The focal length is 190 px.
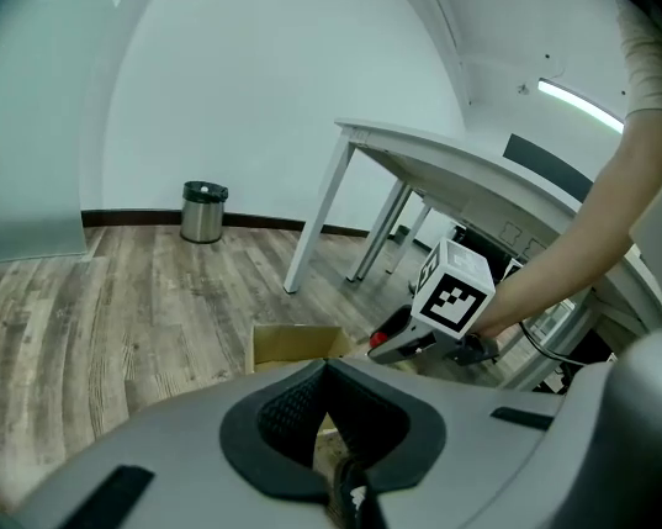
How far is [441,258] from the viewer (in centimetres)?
17.2

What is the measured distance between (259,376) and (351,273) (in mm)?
1149

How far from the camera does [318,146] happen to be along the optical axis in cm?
126.8

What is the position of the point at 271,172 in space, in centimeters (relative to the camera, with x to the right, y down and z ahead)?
(-39.9, -64.0, 117.3)

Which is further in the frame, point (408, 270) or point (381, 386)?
point (408, 270)

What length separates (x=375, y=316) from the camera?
1000mm

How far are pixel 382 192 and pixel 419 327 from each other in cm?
215.8

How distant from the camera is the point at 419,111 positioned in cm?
168.2

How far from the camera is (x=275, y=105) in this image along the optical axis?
2.996 ft

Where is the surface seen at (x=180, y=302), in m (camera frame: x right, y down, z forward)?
(-0.540, 0.135, 0.545)

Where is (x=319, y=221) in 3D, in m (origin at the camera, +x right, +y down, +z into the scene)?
(-0.043, -0.170, 0.718)

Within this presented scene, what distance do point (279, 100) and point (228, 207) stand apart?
2.488 ft

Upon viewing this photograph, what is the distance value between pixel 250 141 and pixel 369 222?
1661mm

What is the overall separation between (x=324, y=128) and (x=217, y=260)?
1.175 meters

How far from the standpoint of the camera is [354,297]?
3.525 feet

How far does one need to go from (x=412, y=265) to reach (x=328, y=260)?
1.409 meters

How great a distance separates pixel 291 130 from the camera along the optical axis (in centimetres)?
107.5

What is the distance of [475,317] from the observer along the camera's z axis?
0.160 m

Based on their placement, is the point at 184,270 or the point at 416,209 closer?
the point at 184,270

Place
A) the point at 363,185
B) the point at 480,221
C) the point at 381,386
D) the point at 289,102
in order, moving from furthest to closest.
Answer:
the point at 363,185 → the point at 289,102 → the point at 480,221 → the point at 381,386

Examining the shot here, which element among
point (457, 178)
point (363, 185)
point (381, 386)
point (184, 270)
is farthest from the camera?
point (363, 185)

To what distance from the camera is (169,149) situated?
693mm

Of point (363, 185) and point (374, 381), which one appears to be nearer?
point (374, 381)
